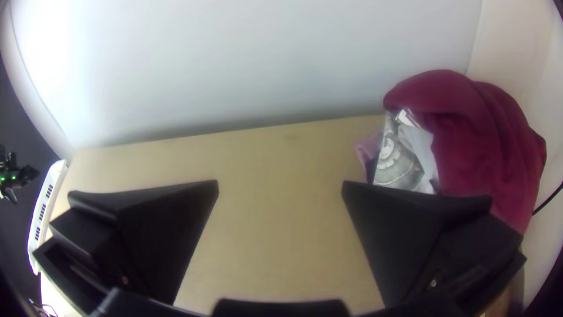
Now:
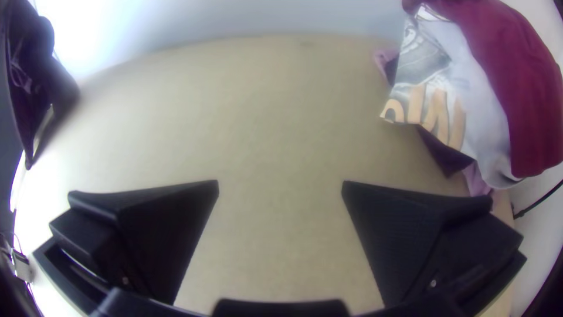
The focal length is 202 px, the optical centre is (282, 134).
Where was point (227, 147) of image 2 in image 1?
[237, 259]
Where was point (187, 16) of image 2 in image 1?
[176, 99]
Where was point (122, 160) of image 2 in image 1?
hidden
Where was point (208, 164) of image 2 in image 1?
[225, 272]
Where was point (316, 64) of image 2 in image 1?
[302, 167]
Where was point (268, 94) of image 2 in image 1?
[262, 207]
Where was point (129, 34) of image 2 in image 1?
[123, 112]
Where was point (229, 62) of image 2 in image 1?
[224, 166]
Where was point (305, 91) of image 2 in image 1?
[293, 203]
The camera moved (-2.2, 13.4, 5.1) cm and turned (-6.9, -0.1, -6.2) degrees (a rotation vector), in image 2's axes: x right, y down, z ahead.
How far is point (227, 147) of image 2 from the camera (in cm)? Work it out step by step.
Match in image 1: (237, 259)
Lens distortion: too large to triangulate
Estimated depth ≈ 22.7 cm
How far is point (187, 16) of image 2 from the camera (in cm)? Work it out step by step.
Match in image 1: (176, 99)
Lens distortion: too large to triangulate
Estimated depth ≈ 43.6 cm
